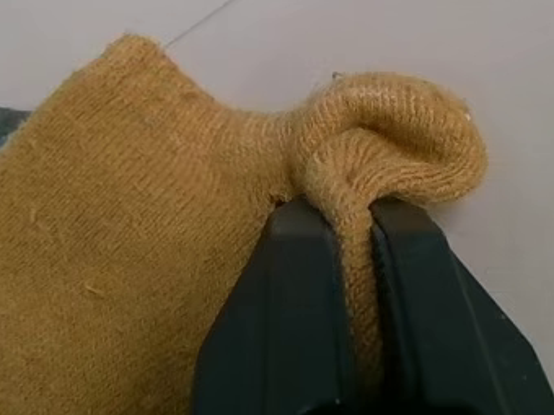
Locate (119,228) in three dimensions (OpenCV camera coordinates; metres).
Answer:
(-0.024, 0.003, 0.100)

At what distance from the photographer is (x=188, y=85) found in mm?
110

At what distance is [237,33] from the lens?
16.5 centimetres

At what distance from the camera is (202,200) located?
10.4 centimetres

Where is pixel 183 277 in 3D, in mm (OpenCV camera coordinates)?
(-14, 11, 98)

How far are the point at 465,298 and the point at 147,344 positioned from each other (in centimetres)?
4.5

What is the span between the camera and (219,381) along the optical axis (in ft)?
0.20

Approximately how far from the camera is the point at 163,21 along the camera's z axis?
0.18 metres

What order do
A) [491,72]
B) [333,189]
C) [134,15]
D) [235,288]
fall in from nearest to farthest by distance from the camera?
[235,288] < [333,189] < [491,72] < [134,15]

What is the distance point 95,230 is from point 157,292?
14mm

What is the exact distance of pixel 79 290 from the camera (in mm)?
96

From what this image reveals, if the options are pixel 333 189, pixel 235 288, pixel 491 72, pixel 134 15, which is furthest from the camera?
pixel 134 15

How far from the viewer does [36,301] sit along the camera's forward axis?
0.09m

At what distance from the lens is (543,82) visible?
0.375 ft

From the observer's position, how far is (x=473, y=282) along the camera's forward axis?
0.08 metres

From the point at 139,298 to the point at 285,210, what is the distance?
0.03 meters

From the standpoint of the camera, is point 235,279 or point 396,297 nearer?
point 396,297

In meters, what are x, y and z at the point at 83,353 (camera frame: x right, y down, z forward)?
(-0.027, 0.021, 0.092)

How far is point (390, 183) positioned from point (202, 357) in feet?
0.14

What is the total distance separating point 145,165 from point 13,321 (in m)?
0.03

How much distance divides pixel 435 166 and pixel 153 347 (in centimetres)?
4.9

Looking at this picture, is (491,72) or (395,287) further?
(491,72)
